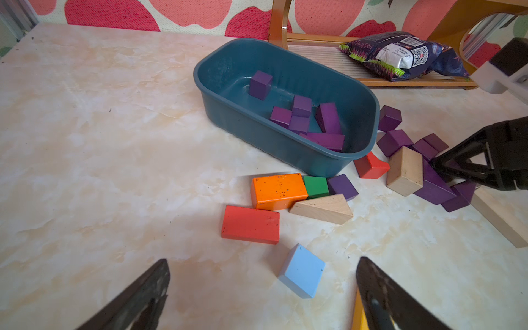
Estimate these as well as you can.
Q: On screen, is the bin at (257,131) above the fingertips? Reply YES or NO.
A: YES.
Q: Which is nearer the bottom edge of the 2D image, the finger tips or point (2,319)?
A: Point (2,319).
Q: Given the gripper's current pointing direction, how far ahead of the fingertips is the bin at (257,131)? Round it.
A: 6 in.
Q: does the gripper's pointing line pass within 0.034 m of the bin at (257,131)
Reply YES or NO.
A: YES.
